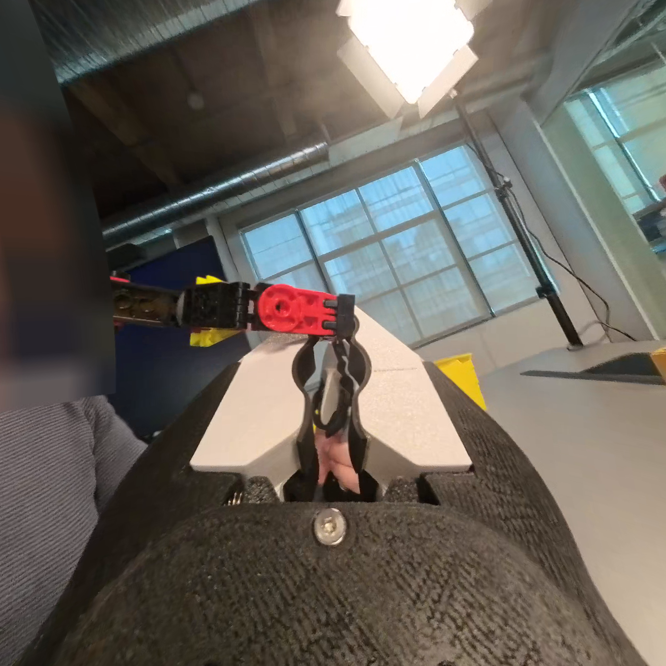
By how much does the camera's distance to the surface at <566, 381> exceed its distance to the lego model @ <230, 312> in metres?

0.38

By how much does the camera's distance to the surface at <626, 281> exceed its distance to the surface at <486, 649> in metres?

2.61

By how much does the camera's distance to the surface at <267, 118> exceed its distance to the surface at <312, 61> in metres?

0.44

